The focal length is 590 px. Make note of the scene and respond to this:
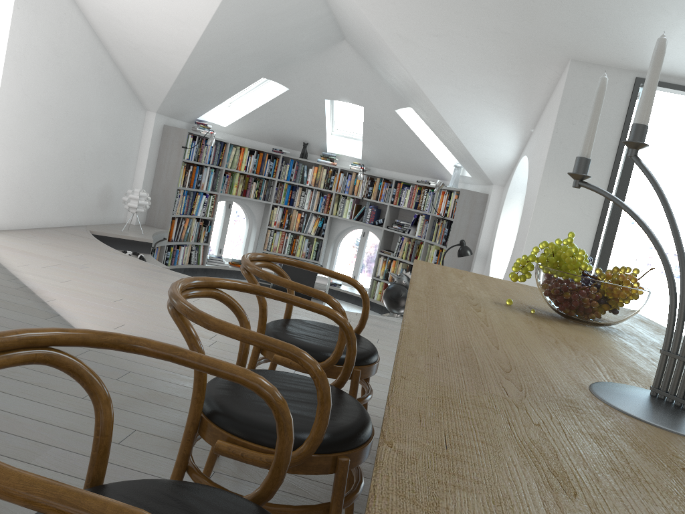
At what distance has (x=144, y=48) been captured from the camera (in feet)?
20.5

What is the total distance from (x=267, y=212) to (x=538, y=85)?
17.0 feet

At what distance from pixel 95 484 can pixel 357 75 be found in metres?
7.36

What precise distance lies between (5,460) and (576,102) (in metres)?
4.50

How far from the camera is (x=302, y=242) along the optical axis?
31.3 ft

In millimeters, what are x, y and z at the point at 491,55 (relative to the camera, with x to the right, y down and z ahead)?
(1244, -1537, 4956)

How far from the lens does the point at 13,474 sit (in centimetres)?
60

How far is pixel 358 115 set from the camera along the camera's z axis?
22369 millimetres

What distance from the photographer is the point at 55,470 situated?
1871 mm

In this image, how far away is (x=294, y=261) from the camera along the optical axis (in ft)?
8.28

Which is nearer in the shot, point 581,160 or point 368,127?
point 581,160

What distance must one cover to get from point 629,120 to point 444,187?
11.7 ft

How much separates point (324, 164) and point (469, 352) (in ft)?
27.3

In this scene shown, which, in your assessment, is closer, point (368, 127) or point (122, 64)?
point (122, 64)

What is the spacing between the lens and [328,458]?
4.52ft

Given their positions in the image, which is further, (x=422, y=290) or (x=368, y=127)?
(x=368, y=127)

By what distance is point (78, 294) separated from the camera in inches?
154

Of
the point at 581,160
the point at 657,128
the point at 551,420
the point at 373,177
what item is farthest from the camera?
the point at 657,128

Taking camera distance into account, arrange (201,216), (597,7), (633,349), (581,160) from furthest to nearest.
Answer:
(201,216) → (597,7) → (633,349) → (581,160)

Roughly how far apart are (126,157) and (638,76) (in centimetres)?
571

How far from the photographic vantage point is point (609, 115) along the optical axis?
4.74 metres

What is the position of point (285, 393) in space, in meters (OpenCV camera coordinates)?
(-0.15, 0.41, 1.59)

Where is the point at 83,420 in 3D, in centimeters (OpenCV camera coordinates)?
(-97, 68, 223)
